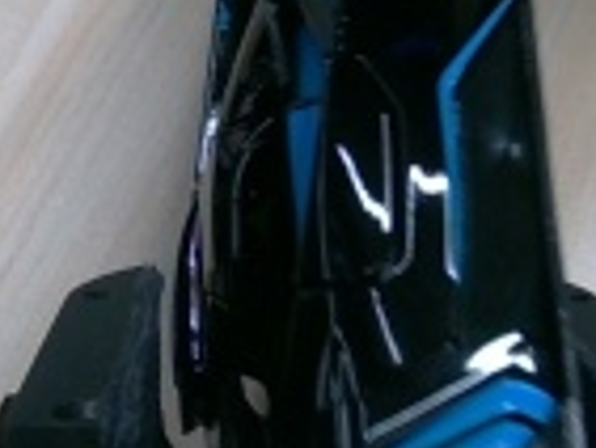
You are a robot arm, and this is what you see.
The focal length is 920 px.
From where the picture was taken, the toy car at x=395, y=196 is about 8 centimeters away.
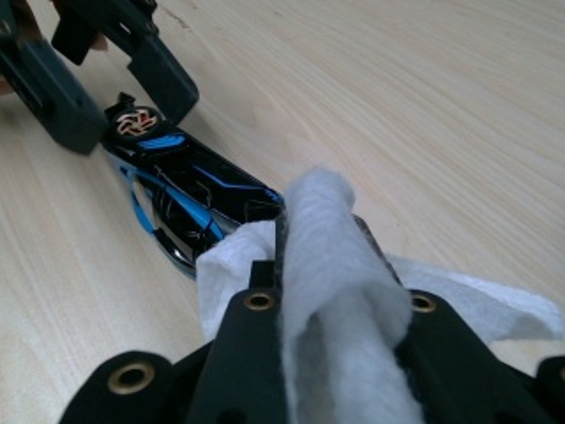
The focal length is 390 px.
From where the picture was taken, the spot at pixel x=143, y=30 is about 19 centimeters away.
